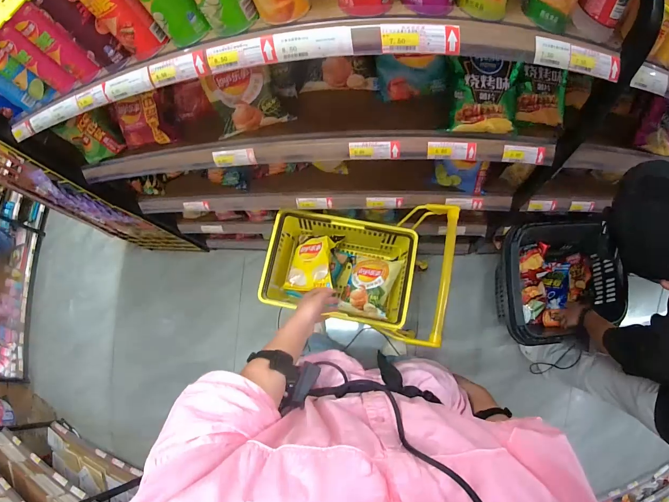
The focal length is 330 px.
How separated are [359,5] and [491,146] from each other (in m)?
0.608

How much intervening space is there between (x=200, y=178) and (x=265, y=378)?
2.316 feet

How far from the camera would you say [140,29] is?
301mm

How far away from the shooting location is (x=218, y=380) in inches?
14.01

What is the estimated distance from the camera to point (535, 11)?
0.859 feet

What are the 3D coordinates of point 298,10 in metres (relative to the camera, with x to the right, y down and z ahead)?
(-0.037, -0.280, 0.306)

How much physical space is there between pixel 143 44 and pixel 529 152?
0.688 metres

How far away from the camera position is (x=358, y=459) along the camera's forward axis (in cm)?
22.3

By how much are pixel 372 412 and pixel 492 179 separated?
68.3cm

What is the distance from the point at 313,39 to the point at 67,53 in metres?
0.371

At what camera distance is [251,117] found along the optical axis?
558 millimetres

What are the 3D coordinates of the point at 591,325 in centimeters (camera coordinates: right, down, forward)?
(73.8, 22.0, 70.5)

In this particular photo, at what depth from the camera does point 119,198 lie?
958 mm

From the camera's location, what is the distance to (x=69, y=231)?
1712mm

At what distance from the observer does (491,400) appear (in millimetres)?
503

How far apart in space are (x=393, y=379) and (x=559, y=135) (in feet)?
1.822

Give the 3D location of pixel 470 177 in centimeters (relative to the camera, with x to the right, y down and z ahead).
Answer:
(33.6, -17.5, 74.3)

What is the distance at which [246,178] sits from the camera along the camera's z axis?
2.914 feet
